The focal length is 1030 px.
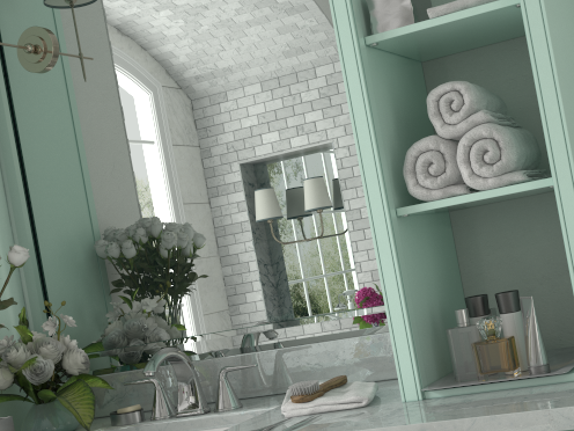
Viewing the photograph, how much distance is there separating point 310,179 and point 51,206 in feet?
3.08

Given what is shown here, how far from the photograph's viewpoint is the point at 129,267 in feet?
10.7

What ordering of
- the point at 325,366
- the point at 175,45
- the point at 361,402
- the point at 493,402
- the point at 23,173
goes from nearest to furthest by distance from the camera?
the point at 493,402, the point at 361,402, the point at 325,366, the point at 175,45, the point at 23,173

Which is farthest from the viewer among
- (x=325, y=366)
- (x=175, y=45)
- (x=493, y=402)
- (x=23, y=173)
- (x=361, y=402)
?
(x=23, y=173)

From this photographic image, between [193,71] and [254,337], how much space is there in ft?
2.68

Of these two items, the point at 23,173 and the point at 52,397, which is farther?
the point at 23,173

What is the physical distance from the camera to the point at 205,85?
3.12 metres

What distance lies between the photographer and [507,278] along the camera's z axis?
2.71 m

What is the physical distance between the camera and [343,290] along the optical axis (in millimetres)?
2929

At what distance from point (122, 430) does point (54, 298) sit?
0.60 metres

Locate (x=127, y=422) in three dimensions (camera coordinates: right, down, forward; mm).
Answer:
(-458, 599, 3005)

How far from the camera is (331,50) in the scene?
2.92m

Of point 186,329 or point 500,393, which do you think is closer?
point 500,393

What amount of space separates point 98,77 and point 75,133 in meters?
0.20

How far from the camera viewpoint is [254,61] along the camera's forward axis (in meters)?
3.04

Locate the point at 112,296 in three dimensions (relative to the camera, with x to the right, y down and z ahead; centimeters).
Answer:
(-55, 26, 330)

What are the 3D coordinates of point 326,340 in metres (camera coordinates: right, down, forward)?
(0.12, 0.36, 2.95)

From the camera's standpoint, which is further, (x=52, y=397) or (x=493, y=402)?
(x=52, y=397)

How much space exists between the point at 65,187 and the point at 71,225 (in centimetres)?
12

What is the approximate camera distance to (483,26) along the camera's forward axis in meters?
2.45

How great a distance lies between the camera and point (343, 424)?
2.24 m

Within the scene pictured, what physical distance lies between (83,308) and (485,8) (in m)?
1.70

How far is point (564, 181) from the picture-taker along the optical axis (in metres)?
2.19
